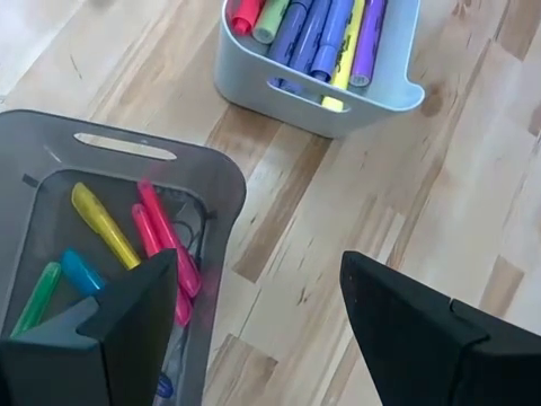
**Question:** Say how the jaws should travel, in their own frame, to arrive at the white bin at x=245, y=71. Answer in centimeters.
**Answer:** left 0.3 cm, up 5.7 cm, forward 15.2 cm

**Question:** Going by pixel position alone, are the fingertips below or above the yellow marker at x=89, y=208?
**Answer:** below

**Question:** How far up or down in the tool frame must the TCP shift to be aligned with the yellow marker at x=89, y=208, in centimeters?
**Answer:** down 3.2 cm

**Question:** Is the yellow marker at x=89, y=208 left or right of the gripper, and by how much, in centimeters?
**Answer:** left 11.1 cm

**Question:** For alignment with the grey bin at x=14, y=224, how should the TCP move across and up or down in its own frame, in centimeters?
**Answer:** left 15.3 cm, down 3.6 cm

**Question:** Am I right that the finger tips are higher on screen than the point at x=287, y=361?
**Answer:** yes

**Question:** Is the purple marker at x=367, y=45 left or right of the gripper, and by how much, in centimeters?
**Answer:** right 10.1 cm

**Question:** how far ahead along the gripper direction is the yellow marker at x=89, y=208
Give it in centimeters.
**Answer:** about 14.2 cm

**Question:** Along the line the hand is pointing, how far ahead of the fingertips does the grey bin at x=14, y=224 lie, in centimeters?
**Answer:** about 12.0 cm

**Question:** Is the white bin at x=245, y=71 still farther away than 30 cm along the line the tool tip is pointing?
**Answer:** no

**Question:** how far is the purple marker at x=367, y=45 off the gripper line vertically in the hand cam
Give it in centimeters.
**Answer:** up 7.9 cm

